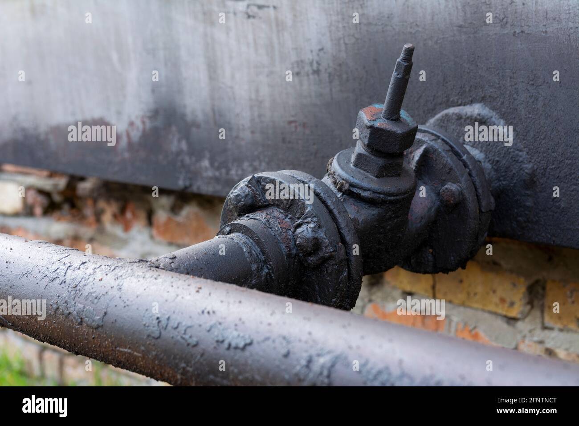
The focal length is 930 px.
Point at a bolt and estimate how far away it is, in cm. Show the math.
Position in the image: (398, 84)
Opposite edges: (388, 119), (409, 43)
Size in pixels = sqrt((409 - 388)**2 + (119 - 43)**2) = 79 px
True size ~ 8.0 cm
Depth = focal length * true size / size in pixels = 930 * 8.0 / 79 = 94.2 cm
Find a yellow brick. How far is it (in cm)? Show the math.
Position in the image: (485, 289)
Opposite edges: (434, 280), (528, 298)
Size in pixels = sqrt((528 - 434)**2 + (298 - 280)**2) = 96 px
True size ~ 13.4 cm
Depth = focal length * true size / size in pixels = 930 * 13.4 / 96 = 129.8 cm
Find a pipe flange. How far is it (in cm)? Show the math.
Position in the image: (450, 202)
Opposite edges: (445, 136), (452, 270)
Size in pixels = sqrt((452 - 445)**2 + (270 - 136)**2) = 134 px
True size ~ 15.8 cm
Depth = focal length * true size / size in pixels = 930 * 15.8 / 134 = 109.7 cm
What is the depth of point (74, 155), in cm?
160.9
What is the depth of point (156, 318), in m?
0.74
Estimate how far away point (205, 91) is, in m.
1.38
